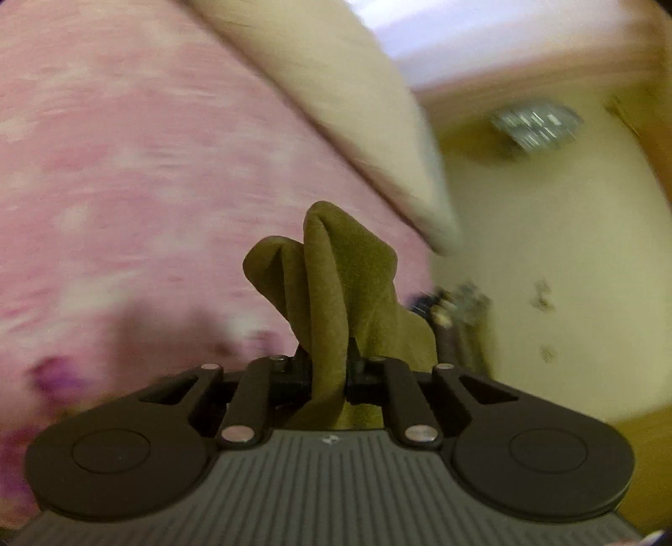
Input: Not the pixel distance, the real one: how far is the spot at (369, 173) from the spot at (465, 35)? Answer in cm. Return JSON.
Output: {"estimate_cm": 142.6}
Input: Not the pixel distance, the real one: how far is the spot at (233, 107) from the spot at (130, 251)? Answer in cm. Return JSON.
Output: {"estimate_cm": 30.9}
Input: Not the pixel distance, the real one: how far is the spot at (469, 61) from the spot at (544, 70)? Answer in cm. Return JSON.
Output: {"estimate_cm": 55.4}
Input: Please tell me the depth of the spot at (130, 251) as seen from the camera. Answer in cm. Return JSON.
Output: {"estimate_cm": 28.2}
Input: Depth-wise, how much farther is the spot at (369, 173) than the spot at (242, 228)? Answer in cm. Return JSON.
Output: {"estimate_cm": 36.8}
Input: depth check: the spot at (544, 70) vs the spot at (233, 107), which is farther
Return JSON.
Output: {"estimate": "spot at (544, 70)"}
